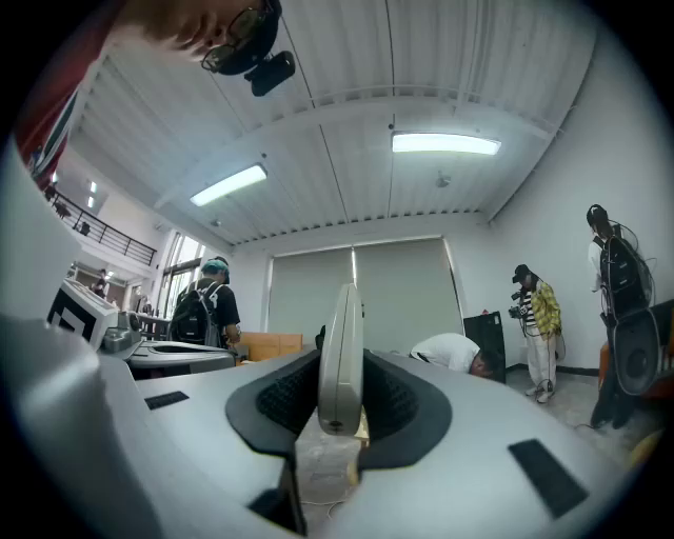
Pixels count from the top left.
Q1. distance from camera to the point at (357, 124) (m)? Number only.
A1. 1.47

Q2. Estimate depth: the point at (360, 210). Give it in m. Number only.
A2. 2.95

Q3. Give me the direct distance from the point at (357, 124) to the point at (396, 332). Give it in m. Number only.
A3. 3.25

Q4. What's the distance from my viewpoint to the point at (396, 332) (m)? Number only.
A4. 2.77

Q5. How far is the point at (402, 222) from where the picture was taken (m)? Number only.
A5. 3.12

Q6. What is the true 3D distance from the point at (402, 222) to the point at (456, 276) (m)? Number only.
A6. 1.53

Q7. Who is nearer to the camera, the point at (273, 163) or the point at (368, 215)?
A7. point at (273, 163)

